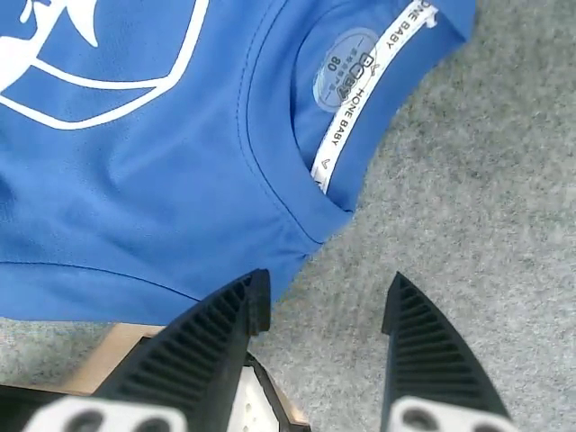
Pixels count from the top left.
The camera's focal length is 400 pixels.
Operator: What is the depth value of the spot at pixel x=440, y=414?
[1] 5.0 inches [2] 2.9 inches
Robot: 2
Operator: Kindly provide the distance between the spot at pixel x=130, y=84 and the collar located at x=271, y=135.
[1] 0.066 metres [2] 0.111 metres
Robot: 1
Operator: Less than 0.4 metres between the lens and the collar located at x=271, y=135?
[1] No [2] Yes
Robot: 2
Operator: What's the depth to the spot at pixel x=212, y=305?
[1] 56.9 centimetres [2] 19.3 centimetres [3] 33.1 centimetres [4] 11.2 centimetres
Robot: 4
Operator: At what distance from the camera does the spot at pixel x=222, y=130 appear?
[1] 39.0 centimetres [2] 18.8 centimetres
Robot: 2
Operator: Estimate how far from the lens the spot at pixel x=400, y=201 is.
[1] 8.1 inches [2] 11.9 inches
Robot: 1
